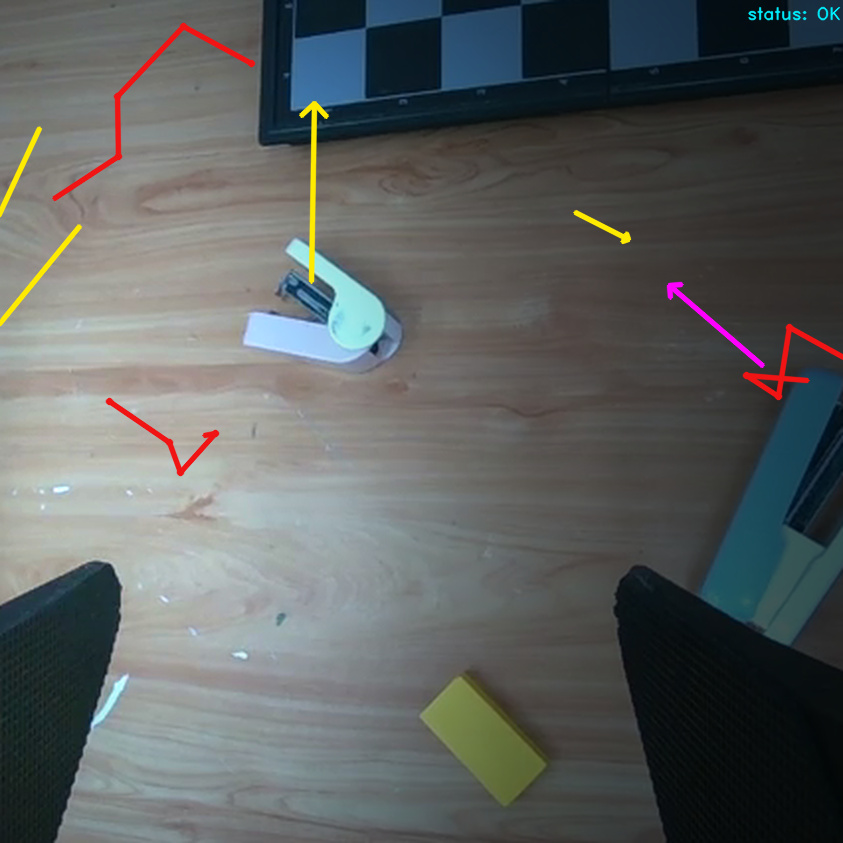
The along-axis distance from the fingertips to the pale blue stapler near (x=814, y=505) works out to 0.113 meters.
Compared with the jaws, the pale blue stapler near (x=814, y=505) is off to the right.
